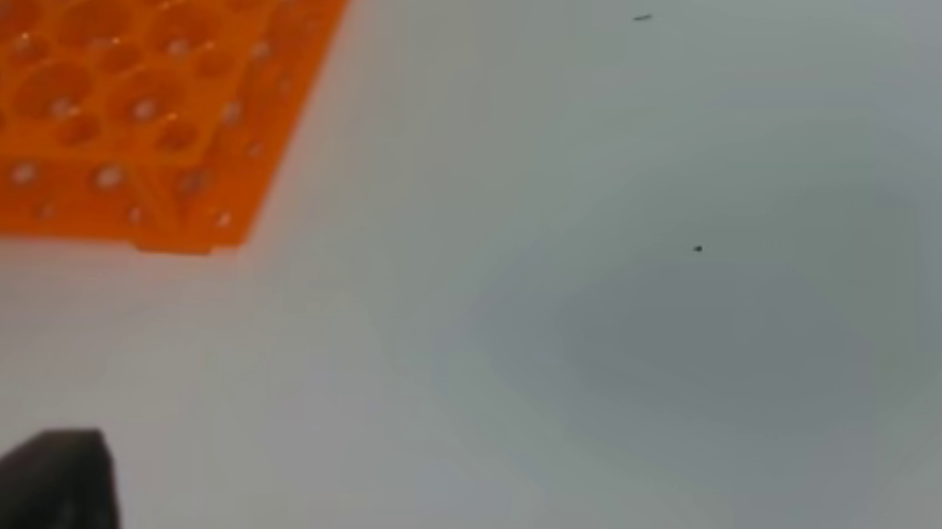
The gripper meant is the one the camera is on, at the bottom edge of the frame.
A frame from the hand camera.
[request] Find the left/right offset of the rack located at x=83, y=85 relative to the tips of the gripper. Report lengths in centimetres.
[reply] 18.4 cm to the left
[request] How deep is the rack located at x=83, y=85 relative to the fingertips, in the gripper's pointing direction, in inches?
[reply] 14.2 in
